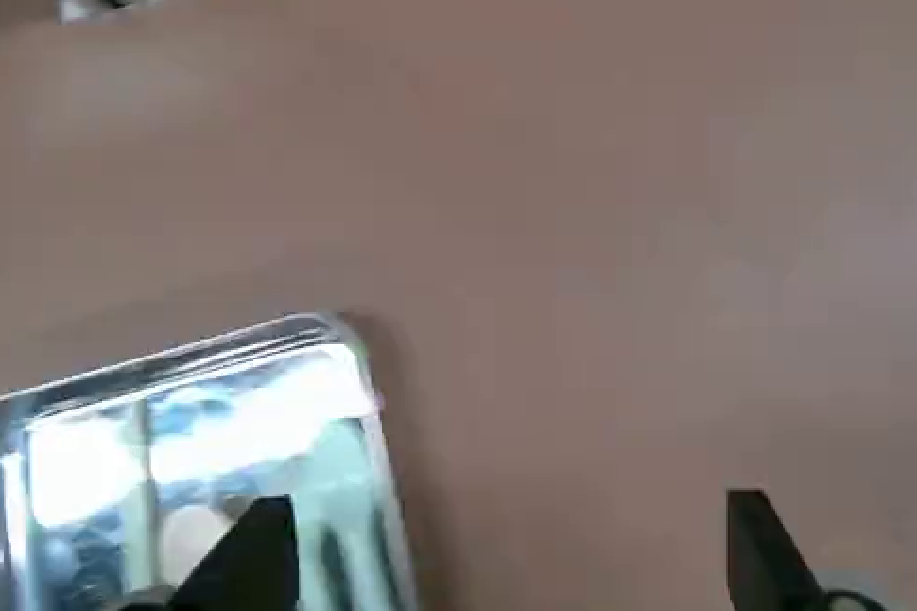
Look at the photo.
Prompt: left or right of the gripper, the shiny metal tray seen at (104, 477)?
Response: left

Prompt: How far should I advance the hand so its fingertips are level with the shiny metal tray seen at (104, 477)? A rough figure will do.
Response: 20 centimeters

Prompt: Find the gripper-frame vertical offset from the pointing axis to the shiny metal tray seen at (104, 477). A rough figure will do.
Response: down: 9 centimeters

